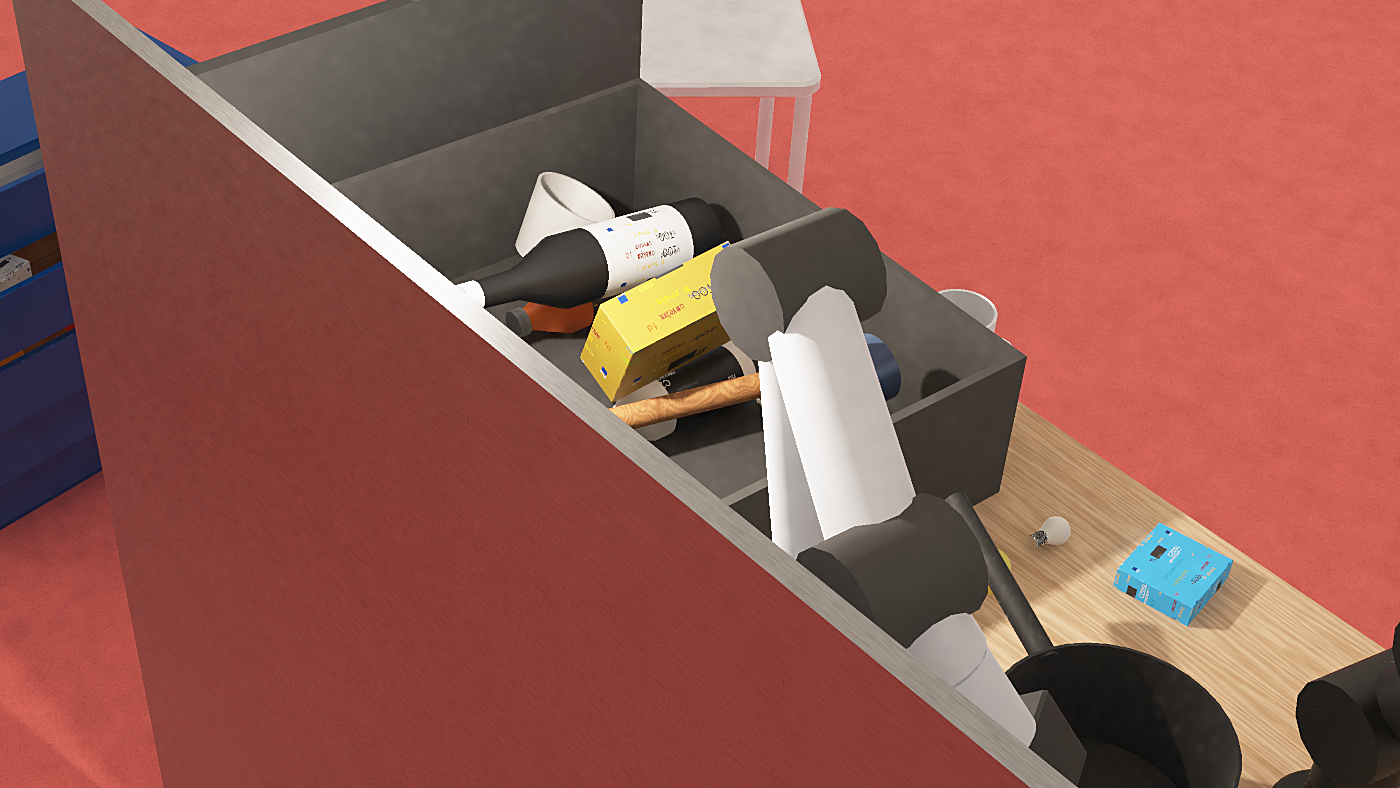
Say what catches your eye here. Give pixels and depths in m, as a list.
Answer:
- bottle (603, 257): 1.926 m

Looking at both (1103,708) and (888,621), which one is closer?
(888,621)

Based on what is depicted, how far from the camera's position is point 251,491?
1.753 metres

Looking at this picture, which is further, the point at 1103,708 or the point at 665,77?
the point at 665,77

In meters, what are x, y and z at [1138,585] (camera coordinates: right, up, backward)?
(0.404, -0.176, -1.774)

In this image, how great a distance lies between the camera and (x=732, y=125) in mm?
4035

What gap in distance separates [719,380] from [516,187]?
352mm

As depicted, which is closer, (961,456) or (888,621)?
(888,621)

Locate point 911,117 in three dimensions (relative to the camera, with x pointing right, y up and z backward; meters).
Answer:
(0.450, 0.589, -4.098)

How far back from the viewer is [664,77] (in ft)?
10.727

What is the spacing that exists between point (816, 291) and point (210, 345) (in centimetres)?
62.6

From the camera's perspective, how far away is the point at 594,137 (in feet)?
6.971

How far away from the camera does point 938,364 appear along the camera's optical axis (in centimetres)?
187.6

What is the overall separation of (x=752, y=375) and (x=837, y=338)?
0.596 metres

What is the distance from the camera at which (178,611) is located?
2.074 metres

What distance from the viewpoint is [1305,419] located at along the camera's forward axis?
11.099 feet

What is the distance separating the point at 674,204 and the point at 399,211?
0.939 feet

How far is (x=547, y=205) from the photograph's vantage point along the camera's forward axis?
1.992 metres
